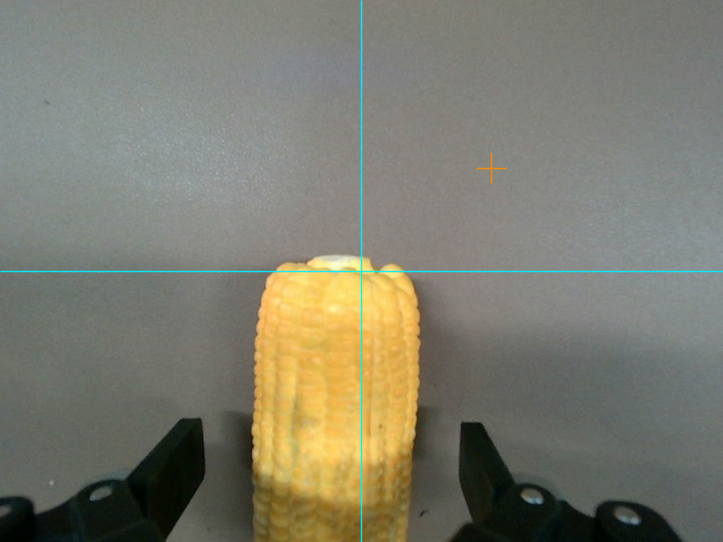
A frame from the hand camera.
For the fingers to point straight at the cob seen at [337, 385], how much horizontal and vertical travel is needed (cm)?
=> right 0.3, then up 3.4
